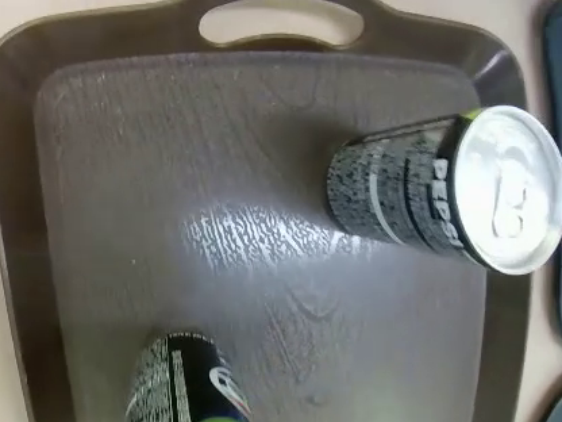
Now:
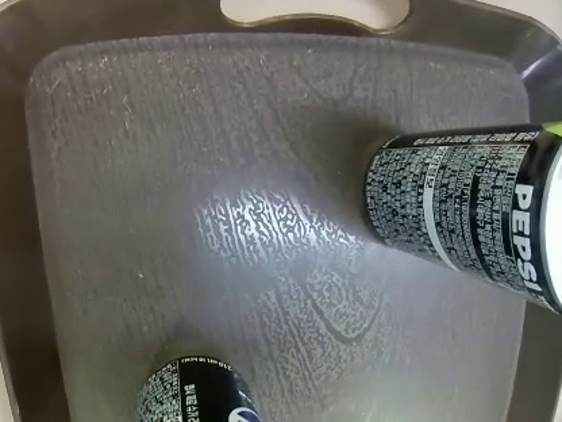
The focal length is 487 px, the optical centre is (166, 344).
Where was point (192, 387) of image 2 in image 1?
[178, 352]
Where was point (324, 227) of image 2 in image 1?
[292, 218]
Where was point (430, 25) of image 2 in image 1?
[383, 39]
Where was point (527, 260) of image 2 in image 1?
[448, 220]
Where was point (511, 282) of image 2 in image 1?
[440, 242]
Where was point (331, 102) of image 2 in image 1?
[296, 110]
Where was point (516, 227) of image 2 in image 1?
[436, 194]
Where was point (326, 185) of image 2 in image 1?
[293, 182]
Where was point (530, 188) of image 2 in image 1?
[445, 162]
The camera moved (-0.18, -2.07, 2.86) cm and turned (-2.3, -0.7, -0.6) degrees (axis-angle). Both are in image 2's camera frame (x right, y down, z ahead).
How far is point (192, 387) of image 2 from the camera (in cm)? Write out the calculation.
Same point in image 1: (178, 352)
Lens distortion: small
Without the rotation = (178, 352) rotated by (2.3, 0.7, 0.6) degrees = (184, 333)
Parallax in y = 333 - 387 = -54 px
Pixels from centre = 333 - 344 = -11 px
Depth = (focal length · move down - pixels from centre · move ahead) / parallax = (487 · (-2.07) - (-11) · 2.86) / (-54) = (-1008.09 - (-31.46)) / (-54) = -976.63 / (-54) = 18.1 cm
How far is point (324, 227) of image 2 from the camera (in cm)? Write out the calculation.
Same point in image 1: (292, 218)
Lens distortion: too large to triangulate
Estimated depth ≈ 20.0 cm
